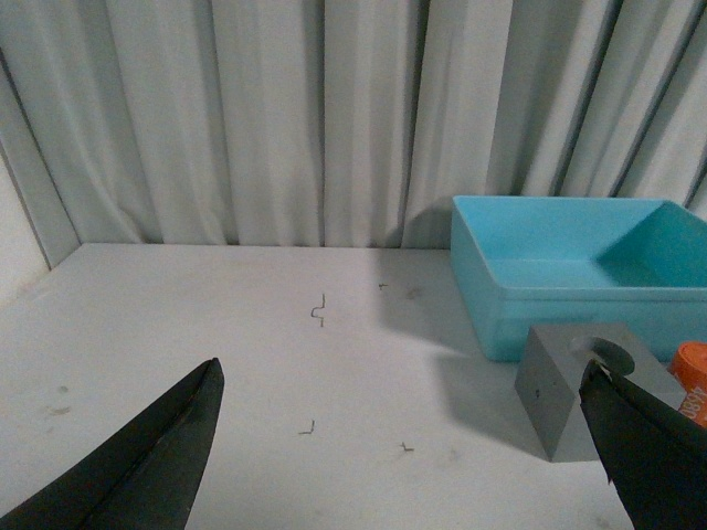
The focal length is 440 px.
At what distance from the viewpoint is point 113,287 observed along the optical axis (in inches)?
23.33

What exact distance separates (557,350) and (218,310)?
0.388 meters

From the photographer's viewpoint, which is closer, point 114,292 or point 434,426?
point 434,426

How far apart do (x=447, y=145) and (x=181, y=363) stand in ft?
1.393

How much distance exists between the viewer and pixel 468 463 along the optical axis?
0.375 m

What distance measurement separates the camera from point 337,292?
0.591 m

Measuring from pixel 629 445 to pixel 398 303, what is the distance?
487mm

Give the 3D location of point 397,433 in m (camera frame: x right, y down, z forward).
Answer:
(0.040, 0.147, 0.401)

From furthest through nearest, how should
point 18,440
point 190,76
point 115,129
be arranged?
point 115,129 > point 190,76 > point 18,440

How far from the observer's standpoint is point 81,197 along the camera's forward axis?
0.639 m

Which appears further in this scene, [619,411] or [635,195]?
[635,195]

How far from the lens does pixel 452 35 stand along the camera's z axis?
0.510m

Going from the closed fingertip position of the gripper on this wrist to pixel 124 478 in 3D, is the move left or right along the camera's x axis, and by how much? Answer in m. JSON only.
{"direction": "left", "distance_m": 0.043}

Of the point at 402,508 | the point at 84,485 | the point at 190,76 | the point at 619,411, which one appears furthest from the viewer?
the point at 190,76

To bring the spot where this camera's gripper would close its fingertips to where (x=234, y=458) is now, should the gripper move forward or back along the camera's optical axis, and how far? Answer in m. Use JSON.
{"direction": "forward", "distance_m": 0.275}

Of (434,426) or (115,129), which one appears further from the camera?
(115,129)

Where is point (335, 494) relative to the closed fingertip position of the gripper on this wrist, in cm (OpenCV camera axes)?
(-2.3, 15.6, 24.9)

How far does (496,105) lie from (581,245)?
25.0cm

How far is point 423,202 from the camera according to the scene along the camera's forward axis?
641 mm

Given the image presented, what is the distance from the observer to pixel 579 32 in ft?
1.715

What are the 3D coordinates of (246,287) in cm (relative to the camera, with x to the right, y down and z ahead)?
(-14.3, 2.1, 59.6)

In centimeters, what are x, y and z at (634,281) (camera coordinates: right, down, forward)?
(39.8, 1.3, 61.8)

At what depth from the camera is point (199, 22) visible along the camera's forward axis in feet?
1.697

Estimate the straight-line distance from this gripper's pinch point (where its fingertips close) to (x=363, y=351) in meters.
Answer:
0.400

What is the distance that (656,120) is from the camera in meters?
0.581

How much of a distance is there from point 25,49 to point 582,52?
2.200ft

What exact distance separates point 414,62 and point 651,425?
1.807 ft
